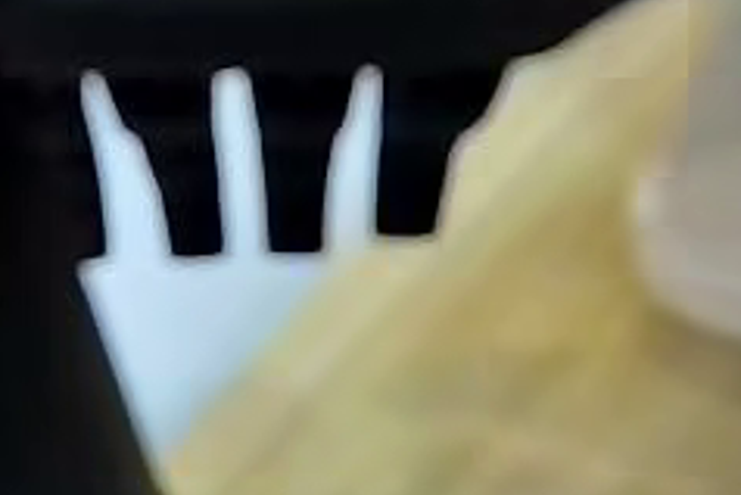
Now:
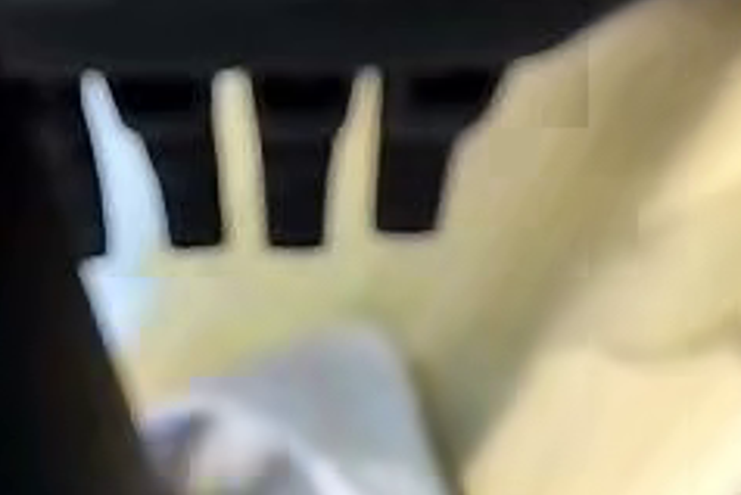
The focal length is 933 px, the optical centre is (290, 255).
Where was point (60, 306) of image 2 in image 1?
on the gripper
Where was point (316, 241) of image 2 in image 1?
on the gripper
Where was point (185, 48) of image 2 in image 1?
on the gripper
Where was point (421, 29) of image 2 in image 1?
on the gripper
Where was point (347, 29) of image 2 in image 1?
on the gripper
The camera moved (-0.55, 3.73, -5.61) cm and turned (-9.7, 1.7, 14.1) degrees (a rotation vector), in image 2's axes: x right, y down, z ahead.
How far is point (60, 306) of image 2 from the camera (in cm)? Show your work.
Same point in image 1: it moves with the camera, so can't triangulate
Depth ~ 6.2 cm
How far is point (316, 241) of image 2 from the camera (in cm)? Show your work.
Same point in image 1: it moves with the camera, so can't triangulate
Depth ~ 15.5 cm
